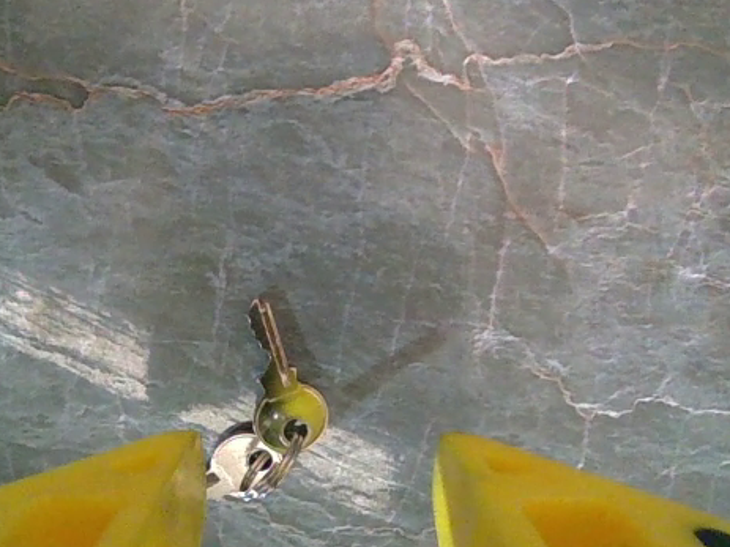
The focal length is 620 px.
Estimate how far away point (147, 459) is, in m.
0.080
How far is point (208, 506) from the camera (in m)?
0.121
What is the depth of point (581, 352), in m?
0.117
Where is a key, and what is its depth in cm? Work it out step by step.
Position in the image: (242, 453)
Endpoints: (214, 447), (254, 487)
Size in pixels = √((254 - 214)² + (487 - 447)²) = 57 px
Physical size ≈ 1.1 cm
Distance from the camera = focal length × physical size / size in pixels = 620 × 1.1 / 57 = 12.0 cm
